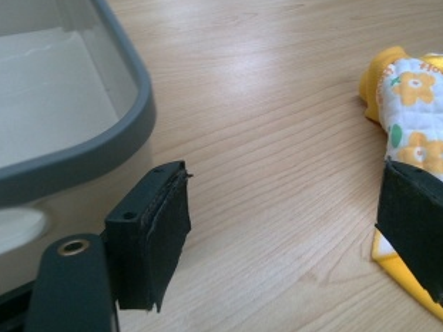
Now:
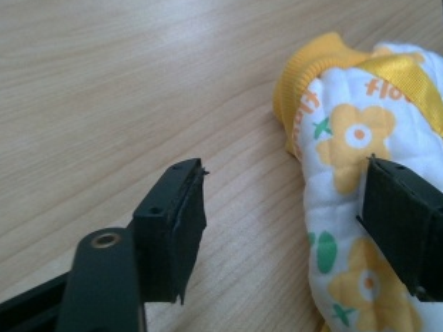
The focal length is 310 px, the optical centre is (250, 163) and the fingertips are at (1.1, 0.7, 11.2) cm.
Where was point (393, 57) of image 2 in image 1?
[436, 56]
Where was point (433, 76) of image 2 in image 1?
out of view
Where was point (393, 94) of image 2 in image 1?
[434, 70]
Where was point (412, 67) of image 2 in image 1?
out of view
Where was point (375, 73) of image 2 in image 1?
[424, 61]
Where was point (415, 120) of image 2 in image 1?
out of view
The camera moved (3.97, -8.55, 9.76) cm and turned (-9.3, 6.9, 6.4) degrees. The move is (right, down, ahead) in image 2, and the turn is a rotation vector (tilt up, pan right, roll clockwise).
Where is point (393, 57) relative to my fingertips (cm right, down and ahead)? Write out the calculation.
Match in image 1: (436, 56)
Lens distortion: small
With the camera's turn undone = (436, 56) rotated by (9.3, -6.9, -6.4) degrees = (385, -14)
Shift in y = -14 − 57 = -71 px
Pixels from centre = -14 − 163 = -177 px
Depth = (focal length × move down − pixels from centre × move ahead) ÷ shift = (310 × (-8.55) − (-177) × 9.76) ÷ (-71) = (-2650.5 − (-1727.52)) ÷ (-71) = -922.98 ÷ (-71) = 13.0 cm
Right of the camera = (x − centre x) × depth ÷ focal length = (393 − 250) × 13.0 ÷ 310 = 6.0 cm
Down from the camera = (y − centre y) × depth ÷ focal length = (57 − 163) × 13.0 ÷ 310 = -4.4 cm
Offset = (right, down, depth) − fingertips = (6.0, -4.4, 13.0) − (1.1, 0.7, 11.2) = (4.9, -5.1, 1.8) cm
Between the fingers? no
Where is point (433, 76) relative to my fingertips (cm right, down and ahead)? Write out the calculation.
Match in image 1: out of view, so can't triangulate
Depth ≈ 12.5 cm
Right of the camera ≈ 7.5 cm
Down from the camera ≈ -3.6 cm
Offset = (right, down, depth) − fingertips = (7.5, -3.6, 12.5) − (1.1, 0.7, 11.2) = (6.4, -4.3, 1.3) cm
Between the fingers? no
